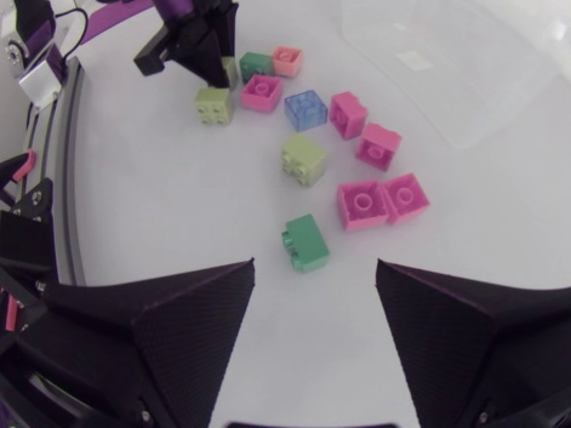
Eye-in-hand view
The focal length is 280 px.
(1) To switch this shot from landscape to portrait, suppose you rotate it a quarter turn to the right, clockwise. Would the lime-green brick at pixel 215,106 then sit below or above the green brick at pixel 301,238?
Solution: above
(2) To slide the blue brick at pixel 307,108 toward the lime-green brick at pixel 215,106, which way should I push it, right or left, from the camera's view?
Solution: left
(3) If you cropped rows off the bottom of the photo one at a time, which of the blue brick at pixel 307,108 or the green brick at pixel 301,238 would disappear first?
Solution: the green brick
